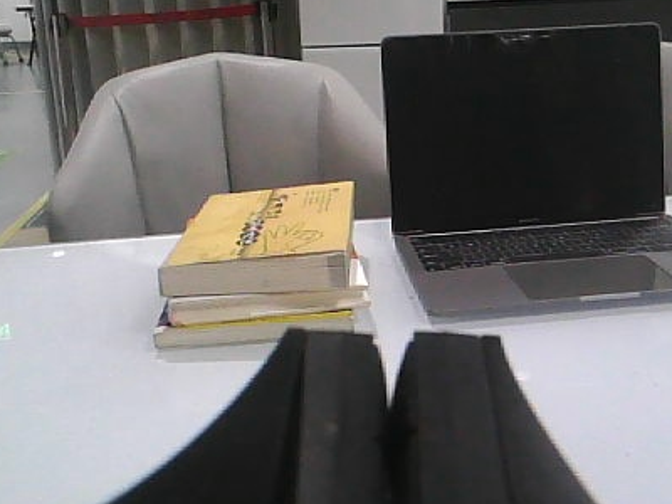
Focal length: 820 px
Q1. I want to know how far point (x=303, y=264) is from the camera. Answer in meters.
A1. Around 0.636 meters.

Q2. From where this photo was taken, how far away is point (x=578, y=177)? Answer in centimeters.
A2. Around 85.7 centimeters.

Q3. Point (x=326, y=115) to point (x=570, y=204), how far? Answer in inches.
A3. It comes to 17.3 inches.

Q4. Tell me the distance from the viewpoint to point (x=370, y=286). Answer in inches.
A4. Approximately 29.6 inches.

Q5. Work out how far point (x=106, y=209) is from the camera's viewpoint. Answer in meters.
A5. Estimated at 1.097 meters.

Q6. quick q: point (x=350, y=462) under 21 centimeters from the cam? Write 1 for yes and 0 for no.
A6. 1

